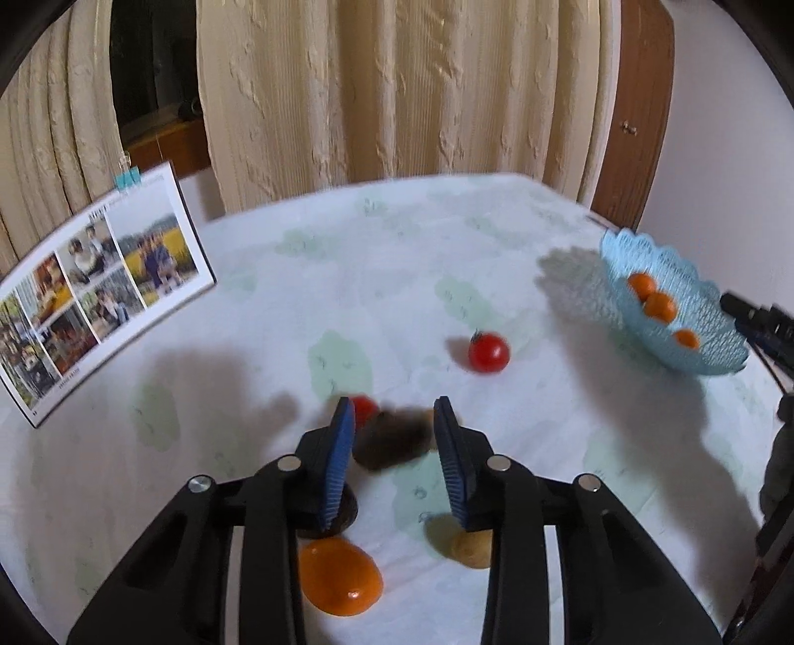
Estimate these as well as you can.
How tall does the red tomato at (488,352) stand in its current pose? 2.2 cm
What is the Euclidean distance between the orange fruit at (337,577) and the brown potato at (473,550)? 6.1 cm
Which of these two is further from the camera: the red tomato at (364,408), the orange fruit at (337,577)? The red tomato
